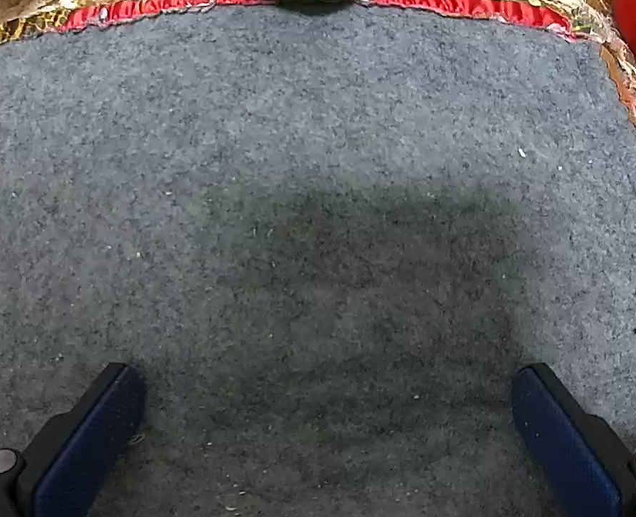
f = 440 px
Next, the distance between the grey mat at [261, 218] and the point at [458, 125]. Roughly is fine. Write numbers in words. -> three inches
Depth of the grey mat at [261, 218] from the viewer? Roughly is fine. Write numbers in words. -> five inches
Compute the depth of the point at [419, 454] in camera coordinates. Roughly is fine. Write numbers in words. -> four inches
